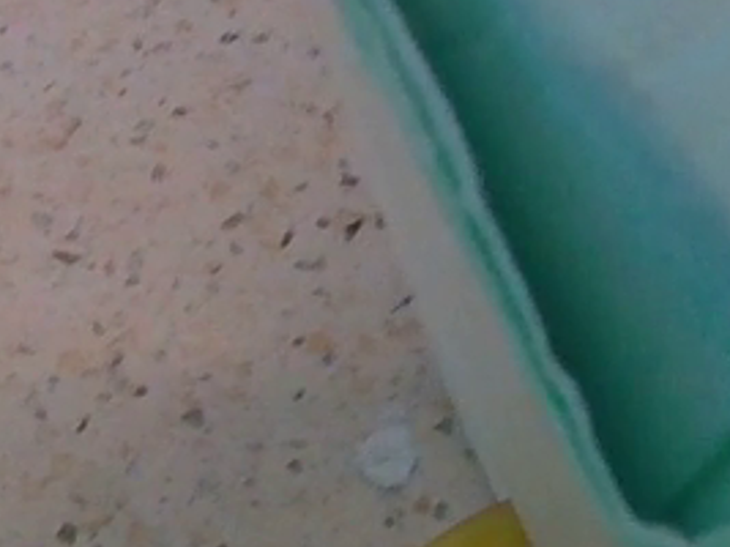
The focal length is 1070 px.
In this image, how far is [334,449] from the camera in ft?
0.462

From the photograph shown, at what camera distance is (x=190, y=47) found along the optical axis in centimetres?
16.7

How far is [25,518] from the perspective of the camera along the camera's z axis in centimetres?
14.4

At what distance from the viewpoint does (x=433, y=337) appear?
0.458 ft

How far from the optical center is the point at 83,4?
17.3cm

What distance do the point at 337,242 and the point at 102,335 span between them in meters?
0.033

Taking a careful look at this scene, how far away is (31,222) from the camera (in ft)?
0.525

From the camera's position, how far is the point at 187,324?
0.494ft

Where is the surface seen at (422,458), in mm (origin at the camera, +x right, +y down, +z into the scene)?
(8, 23, 138)

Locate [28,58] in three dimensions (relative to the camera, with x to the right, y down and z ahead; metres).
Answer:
(-0.050, -0.033, 0.171)

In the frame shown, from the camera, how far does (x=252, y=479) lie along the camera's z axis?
0.463ft

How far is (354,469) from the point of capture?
0.458 ft

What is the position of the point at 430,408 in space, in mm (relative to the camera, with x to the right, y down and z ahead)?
(9, 17, 141)

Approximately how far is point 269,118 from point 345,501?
0.057 metres
